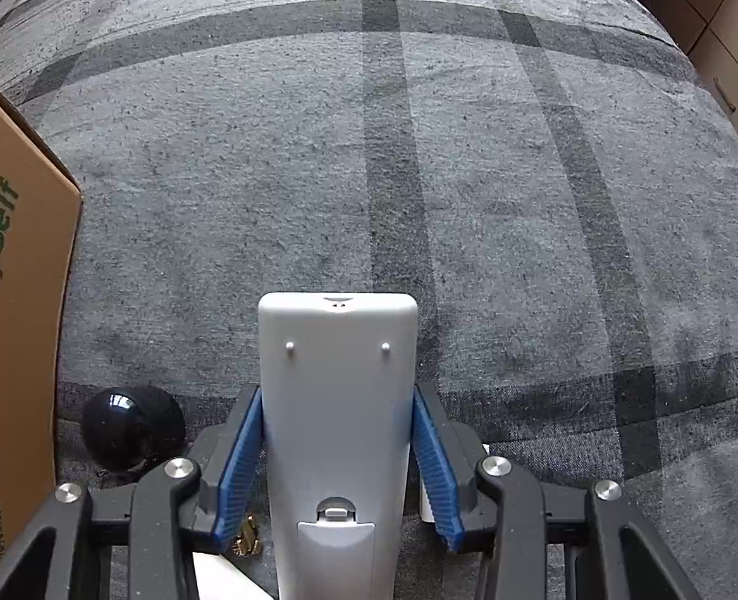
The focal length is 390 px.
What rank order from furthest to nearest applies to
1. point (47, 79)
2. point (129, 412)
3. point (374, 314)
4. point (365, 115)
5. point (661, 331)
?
1. point (47, 79)
2. point (365, 115)
3. point (661, 331)
4. point (129, 412)
5. point (374, 314)

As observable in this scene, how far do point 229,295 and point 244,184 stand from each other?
0.062 metres

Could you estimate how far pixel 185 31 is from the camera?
242mm

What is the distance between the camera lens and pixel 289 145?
20.1 centimetres

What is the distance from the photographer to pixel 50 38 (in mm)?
258

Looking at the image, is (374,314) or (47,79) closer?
(374,314)

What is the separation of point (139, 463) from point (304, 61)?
253 mm

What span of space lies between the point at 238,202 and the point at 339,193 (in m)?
0.053

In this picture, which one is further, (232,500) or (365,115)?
(365,115)

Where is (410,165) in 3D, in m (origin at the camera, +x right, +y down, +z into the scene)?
(0.022, -0.071, 0.197)

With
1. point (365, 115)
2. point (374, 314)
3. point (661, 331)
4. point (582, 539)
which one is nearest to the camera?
point (582, 539)

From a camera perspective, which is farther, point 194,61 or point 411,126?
point 194,61

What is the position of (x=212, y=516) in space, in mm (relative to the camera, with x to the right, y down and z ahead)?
(-32, 45, 67)

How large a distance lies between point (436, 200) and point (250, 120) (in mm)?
119

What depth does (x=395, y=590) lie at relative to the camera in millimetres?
134

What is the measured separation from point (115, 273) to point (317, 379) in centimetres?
14.2

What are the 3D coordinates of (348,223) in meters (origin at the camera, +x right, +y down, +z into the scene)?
(-0.010, -0.037, 0.186)

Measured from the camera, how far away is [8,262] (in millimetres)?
122

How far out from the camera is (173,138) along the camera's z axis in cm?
20.4

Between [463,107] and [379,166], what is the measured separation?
0.241 feet

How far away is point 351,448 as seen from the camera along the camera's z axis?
0.348 ft

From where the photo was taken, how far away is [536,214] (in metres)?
0.190

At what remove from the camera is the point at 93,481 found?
0.465 feet
